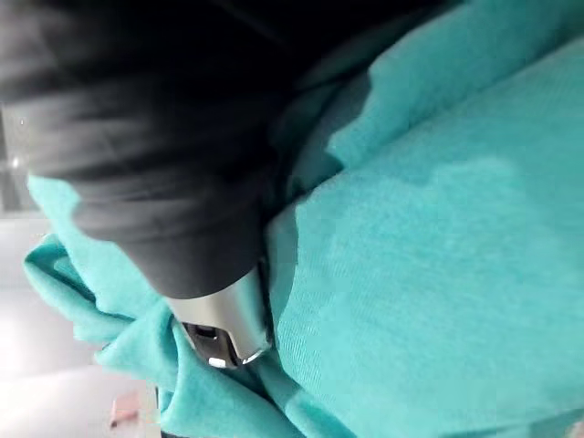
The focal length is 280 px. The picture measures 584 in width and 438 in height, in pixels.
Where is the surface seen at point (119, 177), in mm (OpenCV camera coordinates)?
(-40, -13, 67)

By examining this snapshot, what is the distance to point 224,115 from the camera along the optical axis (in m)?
0.068

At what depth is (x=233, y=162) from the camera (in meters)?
0.074

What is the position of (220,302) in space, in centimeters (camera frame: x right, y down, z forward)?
(-2.0, 2.2, 8.6)

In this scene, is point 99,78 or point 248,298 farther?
point 248,298

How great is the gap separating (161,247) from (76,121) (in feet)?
0.116

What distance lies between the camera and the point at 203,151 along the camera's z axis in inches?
2.67

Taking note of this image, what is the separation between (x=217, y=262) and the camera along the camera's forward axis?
8.2 centimetres

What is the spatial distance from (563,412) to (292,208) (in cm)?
9.8

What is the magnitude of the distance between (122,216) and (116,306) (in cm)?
6.0

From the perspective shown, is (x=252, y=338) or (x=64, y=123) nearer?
(x=64, y=123)

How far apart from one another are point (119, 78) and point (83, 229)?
0.045 m

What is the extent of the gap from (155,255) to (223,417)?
0.062 meters

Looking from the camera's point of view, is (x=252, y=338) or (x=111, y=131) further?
(x=252, y=338)

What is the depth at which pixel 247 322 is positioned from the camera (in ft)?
0.291

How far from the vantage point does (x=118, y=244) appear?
0.079m

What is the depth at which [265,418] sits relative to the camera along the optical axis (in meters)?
0.096

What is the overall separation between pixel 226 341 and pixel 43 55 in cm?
12.9

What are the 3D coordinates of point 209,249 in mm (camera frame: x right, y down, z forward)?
(-21, 6, 79)

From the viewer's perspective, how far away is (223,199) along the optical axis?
0.073 m

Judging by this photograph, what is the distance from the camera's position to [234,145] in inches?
2.86
